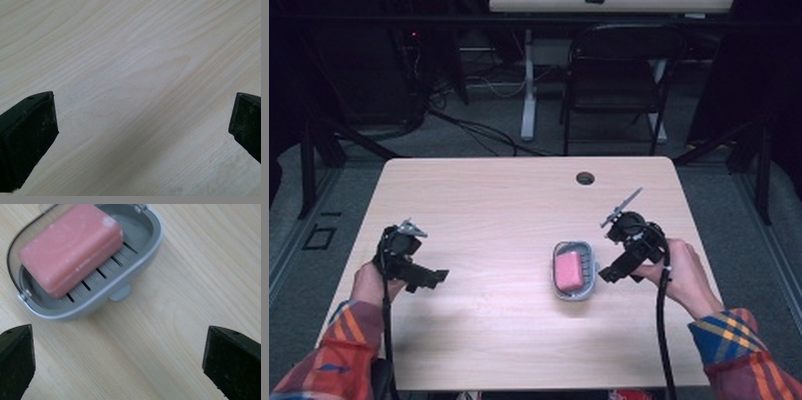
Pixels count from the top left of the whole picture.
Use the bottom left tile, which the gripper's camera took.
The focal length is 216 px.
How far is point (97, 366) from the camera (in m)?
0.219
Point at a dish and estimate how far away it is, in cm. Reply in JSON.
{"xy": [108, 295], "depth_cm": 17.5}
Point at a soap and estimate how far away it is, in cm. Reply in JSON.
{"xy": [71, 247], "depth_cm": 15.9}
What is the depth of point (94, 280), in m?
0.177
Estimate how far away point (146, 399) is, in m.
0.217
